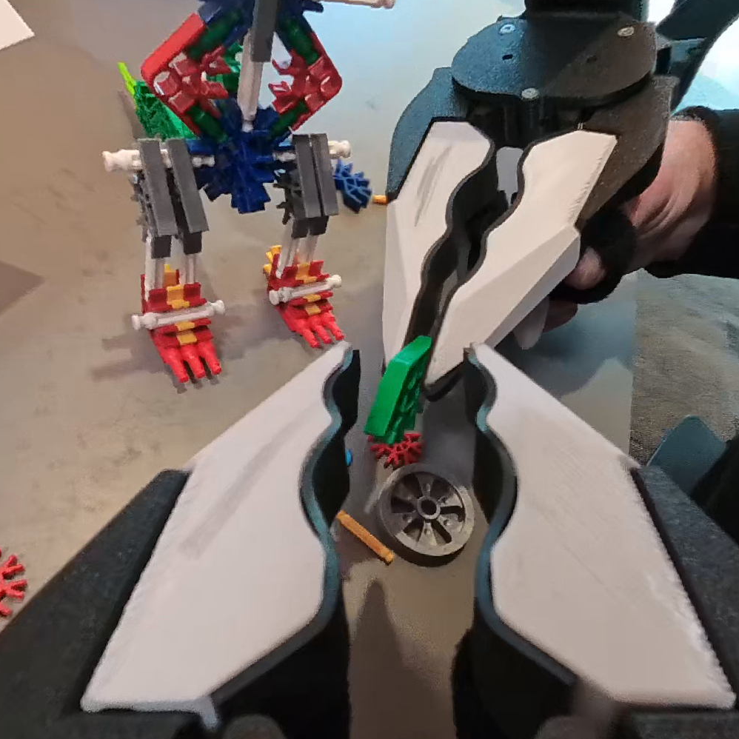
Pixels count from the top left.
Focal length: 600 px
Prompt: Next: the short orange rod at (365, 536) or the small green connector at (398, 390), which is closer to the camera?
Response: the small green connector

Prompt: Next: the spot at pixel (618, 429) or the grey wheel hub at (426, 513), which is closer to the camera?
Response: the grey wheel hub at (426, 513)

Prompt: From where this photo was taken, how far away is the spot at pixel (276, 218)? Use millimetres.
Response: 303 mm

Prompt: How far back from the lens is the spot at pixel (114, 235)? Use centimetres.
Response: 26.6 cm

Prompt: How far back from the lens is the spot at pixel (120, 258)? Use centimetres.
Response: 26.0 cm

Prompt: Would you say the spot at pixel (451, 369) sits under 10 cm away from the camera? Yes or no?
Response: no

